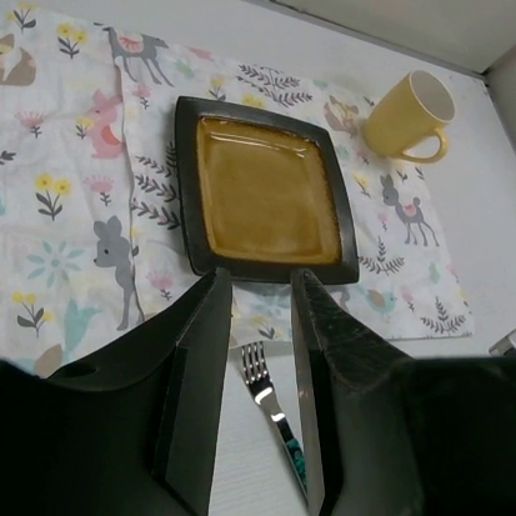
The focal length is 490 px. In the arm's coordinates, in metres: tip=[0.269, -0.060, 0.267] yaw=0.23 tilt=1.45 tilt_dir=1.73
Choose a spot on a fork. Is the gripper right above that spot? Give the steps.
Fork: at (255, 369)
Spot straight below the gripper: (80, 409)
Gap right in the image ~ 0.140 m
Gap up in the image ~ 0.048 m
Image right, in the arm's axes = (cos(yaw), sin(yaw)) = (cos(0.23), sin(0.23)) = (0.974, 0.228)
Image up, in the arm's axes = (-sin(yaw), cos(yaw)) = (-0.228, 0.974)
Move = gap right * image right + gap up * image up = 0.140 * (0.974, 0.228) + 0.048 * (-0.228, 0.974) = (0.125, 0.079) m
Target = tip + move = (0.269, -0.060) + (0.125, 0.079) = (0.394, 0.019) m
Length of the move = sqrt(0.125**2 + 0.079**2) = 0.148 m
Lined up (within 0.02 m)? 0.148 >= 0.02, so no
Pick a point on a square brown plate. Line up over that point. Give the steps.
Square brown plate: at (266, 210)
Spot straight below the gripper: (80, 409)
Gap right in the image ~ 0.143 m
Gap up in the image ~ 0.208 m
Image right, in the arm's axes = (cos(yaw), sin(yaw)) = (cos(0.23), sin(0.23)) = (0.974, 0.228)
Image up, in the arm's axes = (-sin(yaw), cos(yaw)) = (-0.228, 0.974)
Move = gap right * image right + gap up * image up = 0.143 * (0.974, 0.228) + 0.208 * (-0.228, 0.974) = (0.092, 0.235) m
Target = tip + move = (0.269, -0.060) + (0.092, 0.235) = (0.361, 0.175) m
Length of the move = sqrt(0.092**2 + 0.235**2) = 0.252 m
Lined up already (within 0.02 m)? 0.252 >= 0.02, so no
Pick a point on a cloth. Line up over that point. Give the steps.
Cloth: at (71, 256)
Spot straight below the gripper: (80, 409)
Gap right in the image ~ -0.029 m
Gap up in the image ~ 0.112 m
Image right, in the arm's axes = (cos(yaw), sin(yaw)) = (cos(0.23), sin(0.23)) = (0.974, 0.228)
Image up, in the arm's axes = (-sin(yaw), cos(yaw)) = (-0.228, 0.974)
Move = gap right * image right + gap up * image up = -0.029 * (0.974, 0.228) + 0.112 * (-0.228, 0.974) = (-0.054, 0.102) m
Target = tip + move = (0.269, -0.060) + (-0.054, 0.102) = (0.215, 0.042) m
Length of the move = sqrt((-0.054)**2 + 0.102**2) = 0.115 m
Lined up already (within 0.02 m)? 0.115 >= 0.02, so no
